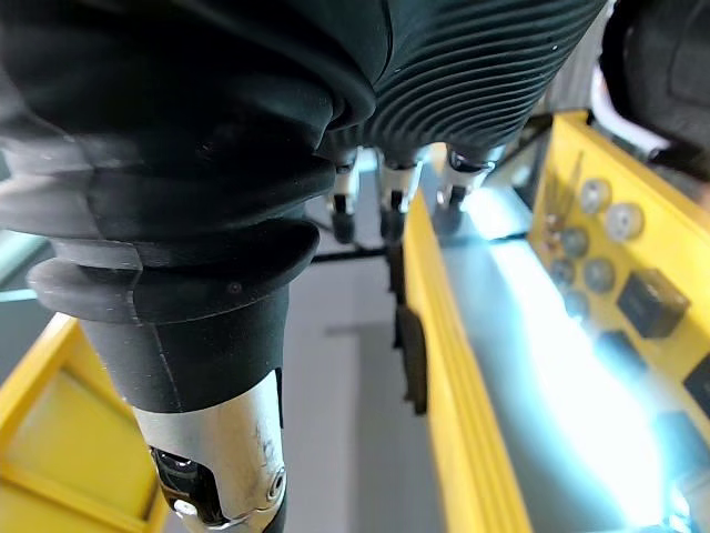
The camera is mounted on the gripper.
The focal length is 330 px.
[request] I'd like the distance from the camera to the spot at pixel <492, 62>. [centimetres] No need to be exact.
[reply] 9 centimetres
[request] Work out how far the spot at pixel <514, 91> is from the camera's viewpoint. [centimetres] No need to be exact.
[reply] 10 centimetres
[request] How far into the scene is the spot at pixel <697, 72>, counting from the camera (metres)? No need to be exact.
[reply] 0.20 metres
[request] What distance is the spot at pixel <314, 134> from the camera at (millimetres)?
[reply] 64 millimetres
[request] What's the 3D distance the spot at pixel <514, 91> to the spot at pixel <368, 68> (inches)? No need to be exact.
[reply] 2 inches
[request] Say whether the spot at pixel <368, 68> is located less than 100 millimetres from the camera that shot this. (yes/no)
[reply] yes
